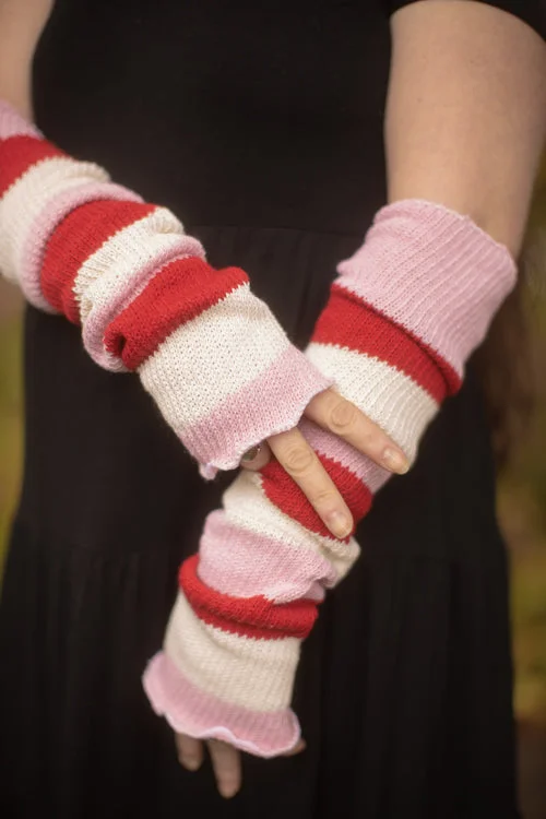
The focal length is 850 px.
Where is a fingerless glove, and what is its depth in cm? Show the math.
Position in the image: (275, 523)
Opposite edges: (188, 733), (459, 217)
Apparent size = √((459 − 188)² + (733 − 217)²) = 583 px
Real size ≈ 34.0 cm
Distance = focal length × real size ÷ apparent size = 850 × 34.0 ÷ 583 = 49.6 cm
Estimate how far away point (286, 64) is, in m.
0.532
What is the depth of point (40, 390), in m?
0.600
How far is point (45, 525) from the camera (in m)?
0.594
